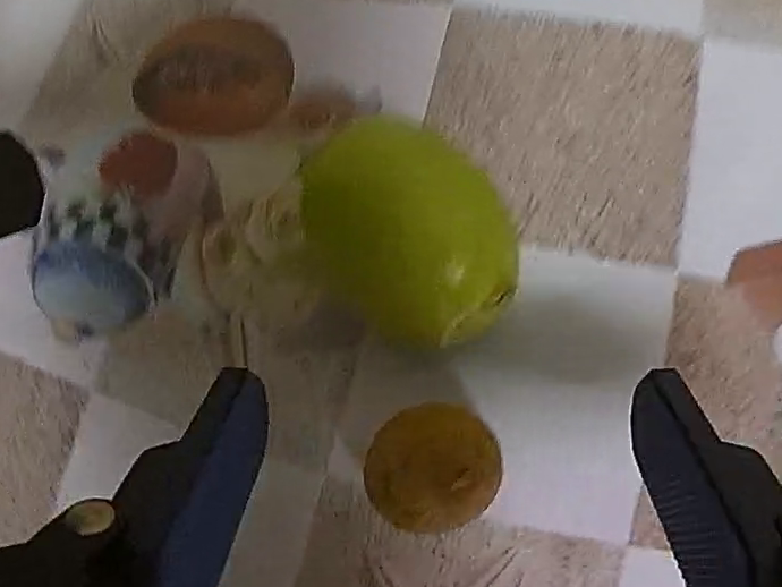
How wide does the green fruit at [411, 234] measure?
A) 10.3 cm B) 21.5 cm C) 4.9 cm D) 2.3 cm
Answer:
C) 4.9 cm
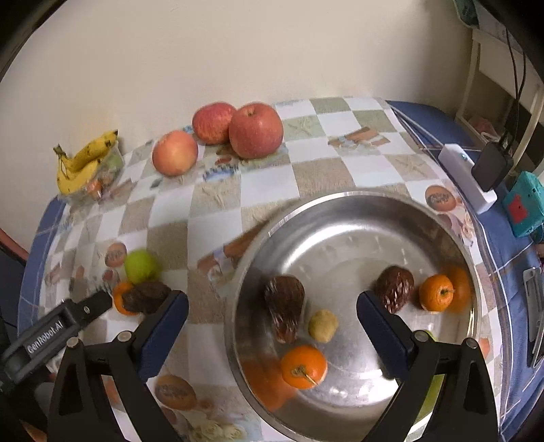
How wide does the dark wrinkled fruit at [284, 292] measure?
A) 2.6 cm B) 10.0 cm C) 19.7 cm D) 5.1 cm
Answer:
A) 2.6 cm
